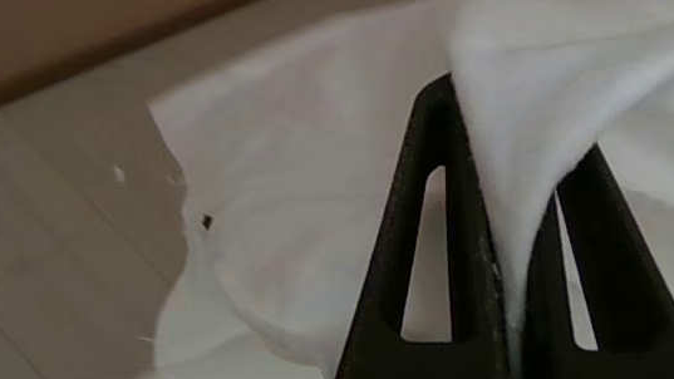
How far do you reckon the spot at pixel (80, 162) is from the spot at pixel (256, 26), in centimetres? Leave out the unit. 45.3
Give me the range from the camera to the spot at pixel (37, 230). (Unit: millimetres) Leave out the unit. 1152
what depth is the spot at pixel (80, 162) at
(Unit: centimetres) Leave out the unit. 123.9
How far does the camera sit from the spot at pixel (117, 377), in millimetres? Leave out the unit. 1044
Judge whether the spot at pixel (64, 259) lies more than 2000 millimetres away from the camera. No.
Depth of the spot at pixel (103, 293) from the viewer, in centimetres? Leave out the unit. 111.1
